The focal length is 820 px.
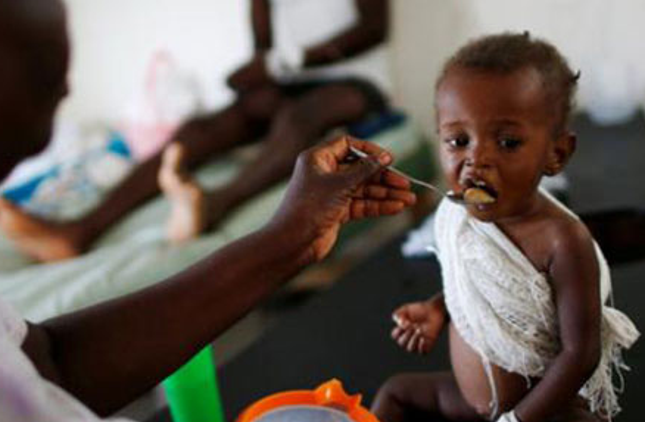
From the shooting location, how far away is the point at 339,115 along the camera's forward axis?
2.48 metres

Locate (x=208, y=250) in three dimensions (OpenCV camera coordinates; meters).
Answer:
(-0.28, 0.10, 2.00)

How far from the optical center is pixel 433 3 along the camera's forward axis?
8.70ft

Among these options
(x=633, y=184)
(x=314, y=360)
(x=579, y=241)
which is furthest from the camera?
(x=633, y=184)

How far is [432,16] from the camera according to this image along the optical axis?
2.67 meters

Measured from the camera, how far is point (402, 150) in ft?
8.13

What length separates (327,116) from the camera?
8.06 ft

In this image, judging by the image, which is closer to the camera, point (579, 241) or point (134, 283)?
point (579, 241)

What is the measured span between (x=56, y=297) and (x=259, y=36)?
1408 millimetres

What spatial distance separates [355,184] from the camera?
941 millimetres

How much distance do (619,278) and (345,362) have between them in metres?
0.44

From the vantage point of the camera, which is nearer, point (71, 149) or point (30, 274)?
point (30, 274)

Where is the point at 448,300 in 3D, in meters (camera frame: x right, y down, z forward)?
(0.15, 0.11, 1.02)

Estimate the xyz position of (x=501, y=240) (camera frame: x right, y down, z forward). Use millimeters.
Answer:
(203, 33, 946)

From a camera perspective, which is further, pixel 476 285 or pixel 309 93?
pixel 309 93

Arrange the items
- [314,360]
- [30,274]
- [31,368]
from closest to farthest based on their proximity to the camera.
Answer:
[31,368], [314,360], [30,274]

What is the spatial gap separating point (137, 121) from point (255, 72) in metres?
0.72

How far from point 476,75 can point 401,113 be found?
5.78 ft

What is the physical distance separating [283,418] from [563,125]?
46cm

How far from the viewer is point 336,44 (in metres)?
2.61

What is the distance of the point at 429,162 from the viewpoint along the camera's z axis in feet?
8.79

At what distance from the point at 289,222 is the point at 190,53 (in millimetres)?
2425

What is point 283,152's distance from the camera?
2.33 m
